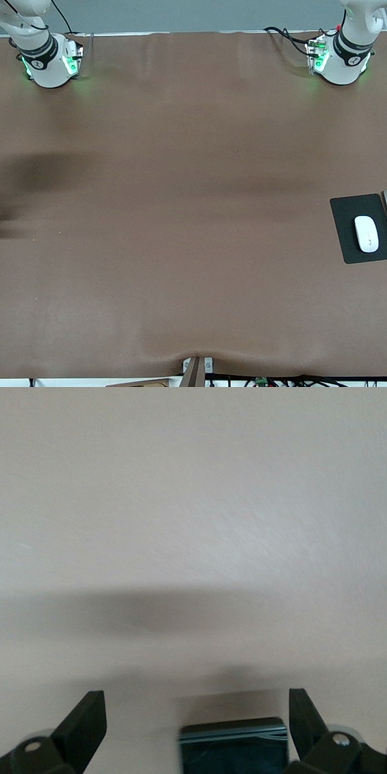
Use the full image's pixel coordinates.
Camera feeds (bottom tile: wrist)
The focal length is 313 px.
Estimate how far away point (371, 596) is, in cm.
20.2
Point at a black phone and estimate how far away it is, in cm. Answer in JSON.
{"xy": [234, 746], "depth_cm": 18.8}
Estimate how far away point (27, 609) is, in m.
0.20
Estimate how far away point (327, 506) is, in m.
0.20
